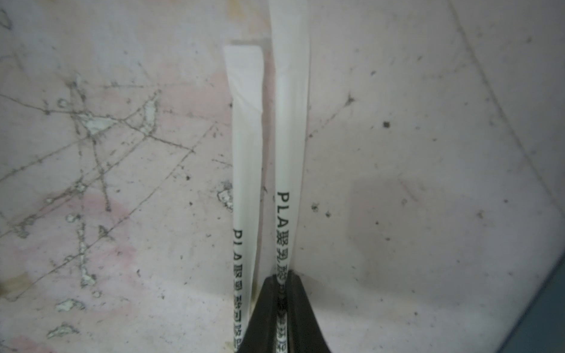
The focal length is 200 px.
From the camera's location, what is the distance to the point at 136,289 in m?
0.104

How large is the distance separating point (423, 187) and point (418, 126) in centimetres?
2.4

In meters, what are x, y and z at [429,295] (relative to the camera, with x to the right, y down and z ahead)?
(0.069, 0.052, 0.097)

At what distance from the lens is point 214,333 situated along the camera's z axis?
0.107 metres

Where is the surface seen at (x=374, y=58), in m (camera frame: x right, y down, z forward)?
(0.034, -0.041, 0.075)

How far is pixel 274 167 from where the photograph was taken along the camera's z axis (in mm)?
86

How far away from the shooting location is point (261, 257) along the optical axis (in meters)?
0.096

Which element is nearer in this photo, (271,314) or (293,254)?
(271,314)

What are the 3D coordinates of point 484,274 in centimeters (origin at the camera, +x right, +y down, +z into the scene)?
(9.0, 4.1, 9.3)

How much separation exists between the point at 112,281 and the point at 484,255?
0.583 feet

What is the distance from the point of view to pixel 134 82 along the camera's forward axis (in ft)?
0.266

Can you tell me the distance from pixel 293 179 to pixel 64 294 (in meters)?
0.136

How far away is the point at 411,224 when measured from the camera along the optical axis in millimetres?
89

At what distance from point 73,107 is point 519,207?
0.630ft

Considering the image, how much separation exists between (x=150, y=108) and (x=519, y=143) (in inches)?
5.84

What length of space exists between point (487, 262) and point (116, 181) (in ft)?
0.557

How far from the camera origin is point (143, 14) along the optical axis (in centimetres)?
7.5

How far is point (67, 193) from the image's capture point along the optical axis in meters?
0.094

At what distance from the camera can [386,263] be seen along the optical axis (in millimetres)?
94
